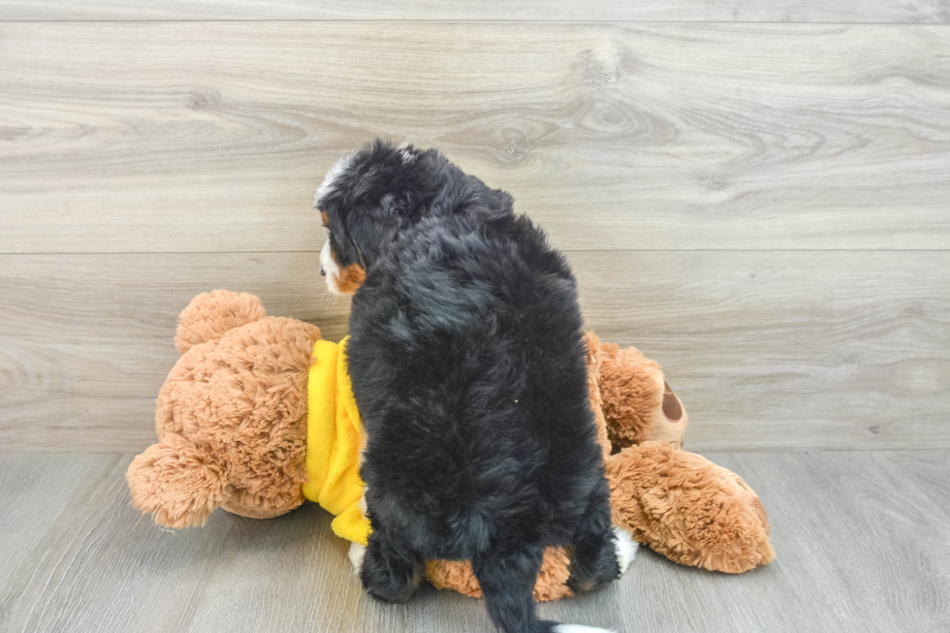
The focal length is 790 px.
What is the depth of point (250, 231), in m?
0.688
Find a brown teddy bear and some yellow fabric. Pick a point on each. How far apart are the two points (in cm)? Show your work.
Brown teddy bear: at (306, 445), depth: about 60.8 cm
Yellow fabric: at (334, 441), depth: about 60.9 cm
Offset in the image plane: about 2.2 cm
Depth offset = 60.9 - 60.8 = 0.1 cm
Distance = sqrt(offset in the image plane^2 + depth offset^2) = sqrt(2.2^2 + 0.1^2) = 2.2 cm
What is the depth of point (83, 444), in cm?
75.3
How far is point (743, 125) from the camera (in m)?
0.673
